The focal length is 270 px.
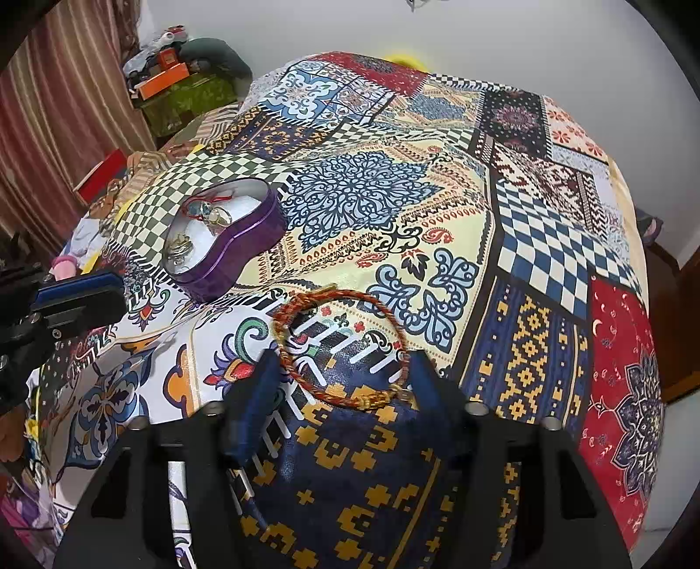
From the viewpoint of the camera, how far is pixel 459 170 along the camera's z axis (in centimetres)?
19.1

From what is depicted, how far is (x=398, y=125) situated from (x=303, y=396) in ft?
1.369

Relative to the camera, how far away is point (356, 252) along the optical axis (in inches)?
6.13

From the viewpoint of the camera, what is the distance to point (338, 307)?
0.127 meters

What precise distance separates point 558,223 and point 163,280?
1.142ft

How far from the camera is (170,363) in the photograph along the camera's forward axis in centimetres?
12.0

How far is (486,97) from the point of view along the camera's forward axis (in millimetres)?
422

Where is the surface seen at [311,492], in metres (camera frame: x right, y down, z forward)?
(-0.011, 0.077, 0.081)

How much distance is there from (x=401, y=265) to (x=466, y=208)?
0.215 ft

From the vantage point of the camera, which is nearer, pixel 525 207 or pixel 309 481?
pixel 309 481

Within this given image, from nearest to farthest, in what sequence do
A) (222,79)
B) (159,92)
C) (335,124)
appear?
(335,124) → (159,92) → (222,79)

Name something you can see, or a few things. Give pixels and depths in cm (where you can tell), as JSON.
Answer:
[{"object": "red braided bracelet", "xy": [336, 346]}, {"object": "patchwork bedspread", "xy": [438, 197], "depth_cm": 16.8}]

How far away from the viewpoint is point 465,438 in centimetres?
6.3

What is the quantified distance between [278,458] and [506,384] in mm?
112

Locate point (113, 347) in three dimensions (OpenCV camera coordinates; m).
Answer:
(-0.186, 0.047, 0.159)

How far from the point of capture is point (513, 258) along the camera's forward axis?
0.139m

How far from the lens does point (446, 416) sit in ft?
0.234

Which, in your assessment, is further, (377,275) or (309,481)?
(377,275)
